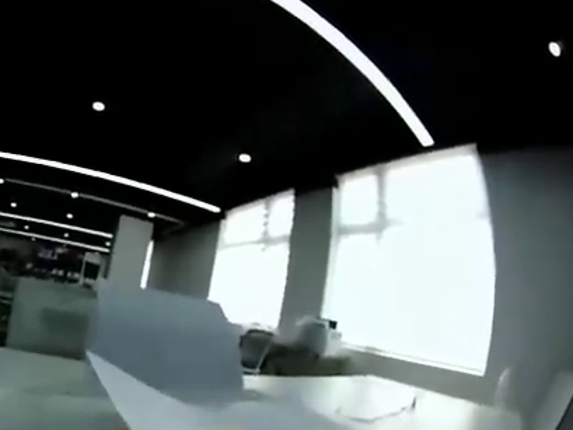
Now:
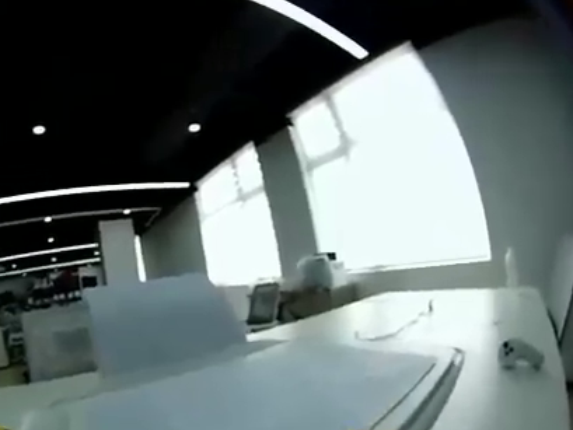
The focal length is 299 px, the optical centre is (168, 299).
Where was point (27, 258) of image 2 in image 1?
[41, 224]
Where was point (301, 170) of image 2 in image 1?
[331, 233]
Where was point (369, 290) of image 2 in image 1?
[355, 368]
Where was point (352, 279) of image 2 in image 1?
[343, 353]
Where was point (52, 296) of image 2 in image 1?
[51, 269]
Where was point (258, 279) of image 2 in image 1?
[254, 323]
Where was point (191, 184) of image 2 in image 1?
[221, 210]
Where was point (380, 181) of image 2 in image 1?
[403, 268]
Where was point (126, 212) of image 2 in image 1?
[150, 215]
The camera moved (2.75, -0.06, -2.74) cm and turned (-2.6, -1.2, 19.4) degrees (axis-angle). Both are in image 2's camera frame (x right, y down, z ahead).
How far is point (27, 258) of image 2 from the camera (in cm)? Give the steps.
In image 1: (41, 224)
Lens distortion: too large to triangulate
Estimated depth ≈ 504.2 cm
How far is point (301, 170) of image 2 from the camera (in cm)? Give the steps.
In image 1: (331, 233)
Lens distortion: too large to triangulate
Estimated depth ≈ 265.2 cm
